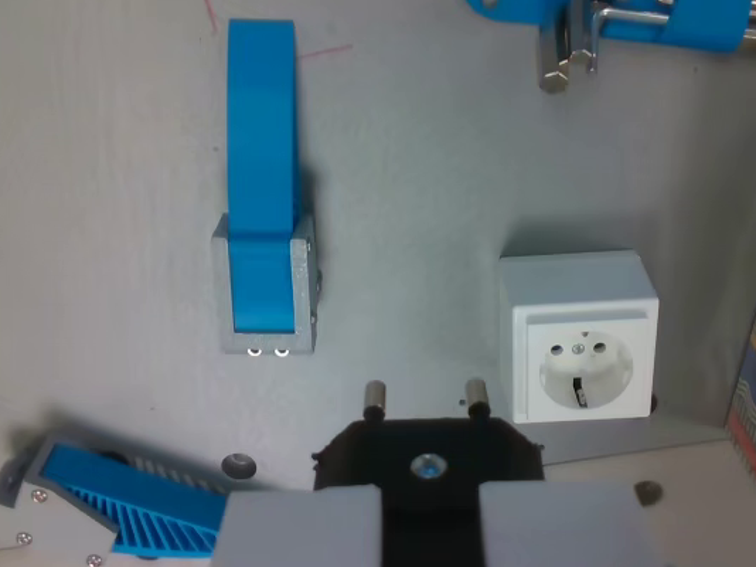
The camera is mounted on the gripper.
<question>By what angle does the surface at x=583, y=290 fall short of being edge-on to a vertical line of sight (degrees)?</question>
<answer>3°</answer>
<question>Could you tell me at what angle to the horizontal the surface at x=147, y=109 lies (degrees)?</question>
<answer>0°</answer>
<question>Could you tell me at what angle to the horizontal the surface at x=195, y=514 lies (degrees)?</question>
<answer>89°</answer>
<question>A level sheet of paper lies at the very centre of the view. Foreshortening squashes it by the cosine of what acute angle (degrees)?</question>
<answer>28°</answer>
